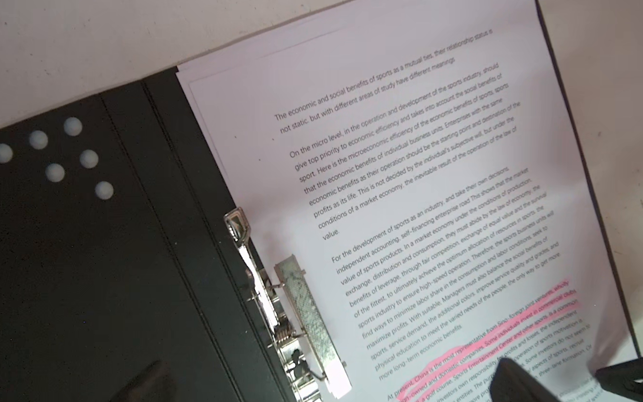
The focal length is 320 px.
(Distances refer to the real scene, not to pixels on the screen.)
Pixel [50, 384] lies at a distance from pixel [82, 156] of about 0.101 m.
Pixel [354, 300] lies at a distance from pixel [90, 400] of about 0.137 m.
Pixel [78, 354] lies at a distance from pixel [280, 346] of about 0.095 m.
